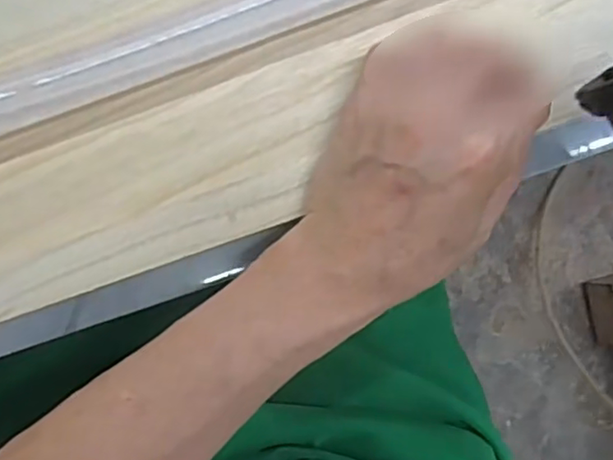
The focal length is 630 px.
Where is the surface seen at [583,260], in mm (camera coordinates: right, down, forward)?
(430, 51, 990)

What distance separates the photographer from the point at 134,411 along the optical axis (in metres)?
0.241

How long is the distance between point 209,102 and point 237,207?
51 mm

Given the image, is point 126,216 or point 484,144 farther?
point 126,216

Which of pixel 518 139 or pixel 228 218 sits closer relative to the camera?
pixel 518 139

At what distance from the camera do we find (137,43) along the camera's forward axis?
294 mm

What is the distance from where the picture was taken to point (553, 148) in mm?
325

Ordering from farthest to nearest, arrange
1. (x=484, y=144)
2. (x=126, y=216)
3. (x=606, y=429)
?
(x=606, y=429) > (x=126, y=216) > (x=484, y=144)

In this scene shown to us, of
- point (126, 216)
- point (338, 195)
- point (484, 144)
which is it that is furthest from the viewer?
point (126, 216)

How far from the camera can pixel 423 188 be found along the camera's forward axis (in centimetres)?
24.8

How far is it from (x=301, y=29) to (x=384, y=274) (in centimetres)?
12.6

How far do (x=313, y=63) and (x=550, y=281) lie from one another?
2.630 feet

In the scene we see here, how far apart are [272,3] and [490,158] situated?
12.7cm

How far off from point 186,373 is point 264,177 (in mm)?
99

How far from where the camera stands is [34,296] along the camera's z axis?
0.286m

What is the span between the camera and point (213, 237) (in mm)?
294

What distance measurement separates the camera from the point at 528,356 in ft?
3.257

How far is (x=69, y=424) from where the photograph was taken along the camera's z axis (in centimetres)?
24.2

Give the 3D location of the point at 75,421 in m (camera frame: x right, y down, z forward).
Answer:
(-0.092, 0.076, 0.243)

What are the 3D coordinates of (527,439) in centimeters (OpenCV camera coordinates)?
(35.2, 33.8, 99.4)

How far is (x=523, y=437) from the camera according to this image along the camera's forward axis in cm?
99.4

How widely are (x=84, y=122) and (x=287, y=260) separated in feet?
0.379
